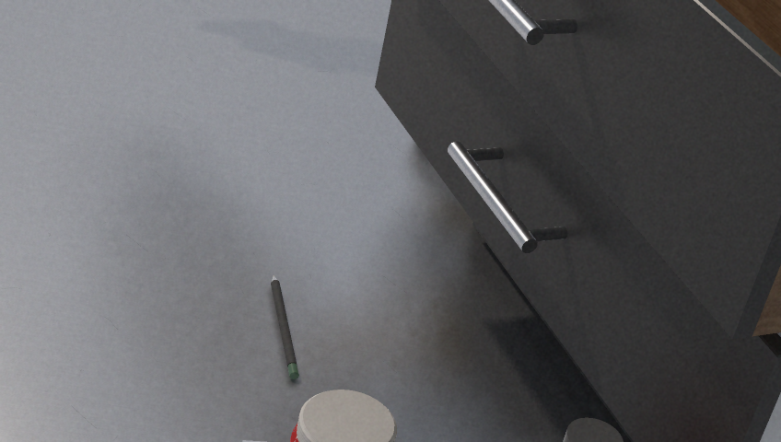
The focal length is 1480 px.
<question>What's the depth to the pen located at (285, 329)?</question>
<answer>1150 millimeters</answer>
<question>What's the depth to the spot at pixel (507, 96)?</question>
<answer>978 millimeters</answer>
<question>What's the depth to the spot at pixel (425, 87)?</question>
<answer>1091 millimeters</answer>
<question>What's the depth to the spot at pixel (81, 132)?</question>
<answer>1344 millimeters</answer>
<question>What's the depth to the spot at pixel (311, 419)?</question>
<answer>887 millimeters</answer>
